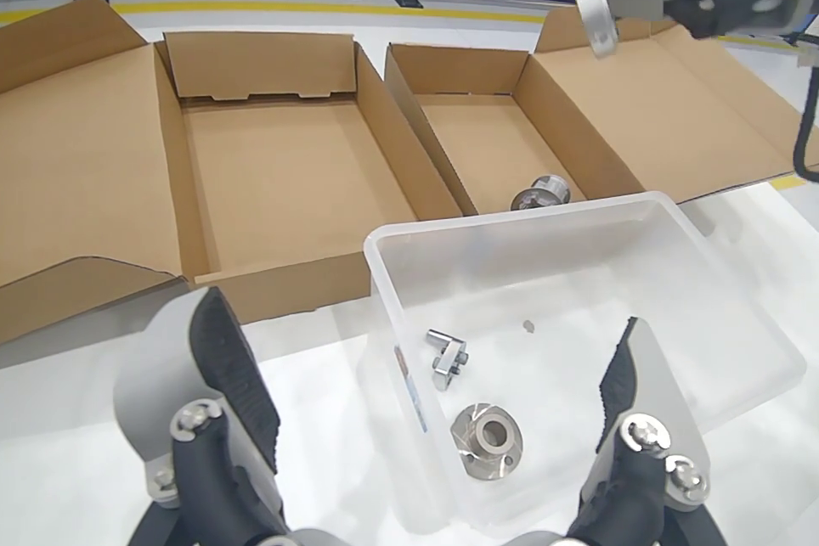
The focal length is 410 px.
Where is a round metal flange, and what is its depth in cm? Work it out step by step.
Location: (485, 435)
Endpoints: (474, 404), (503, 476)
Size in the image = sqrt((503 - 474)^2 + (476 - 404)^2) = 78 px
Physical size ≈ 5.6 cm
Distance = focal length * physical size / size in the image = 410 * 5.6 / 78 = 29.4 cm
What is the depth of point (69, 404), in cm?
27.9
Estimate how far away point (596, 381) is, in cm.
36.5
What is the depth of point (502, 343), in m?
0.367
